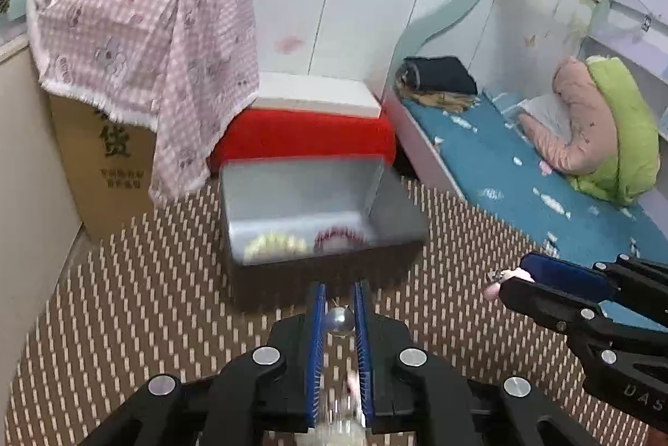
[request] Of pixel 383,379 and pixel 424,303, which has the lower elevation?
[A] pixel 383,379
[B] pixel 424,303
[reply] B
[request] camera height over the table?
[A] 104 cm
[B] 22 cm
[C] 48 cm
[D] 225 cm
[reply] B
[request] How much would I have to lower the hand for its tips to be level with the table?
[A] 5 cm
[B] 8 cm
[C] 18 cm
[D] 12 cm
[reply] D
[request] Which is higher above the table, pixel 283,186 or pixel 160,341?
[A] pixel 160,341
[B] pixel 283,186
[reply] B
